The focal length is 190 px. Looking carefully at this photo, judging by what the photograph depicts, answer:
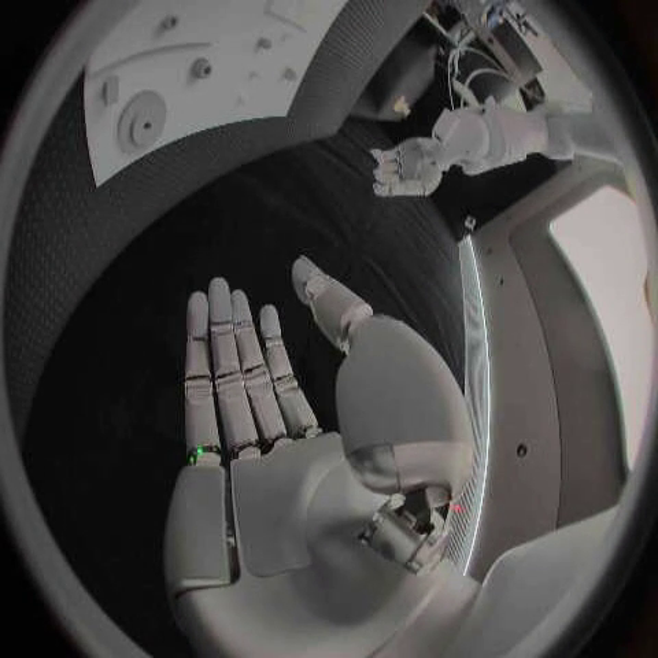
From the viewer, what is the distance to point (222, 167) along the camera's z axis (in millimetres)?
283

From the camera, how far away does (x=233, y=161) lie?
29.7cm

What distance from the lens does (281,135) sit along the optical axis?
365mm

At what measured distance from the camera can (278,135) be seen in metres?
0.357
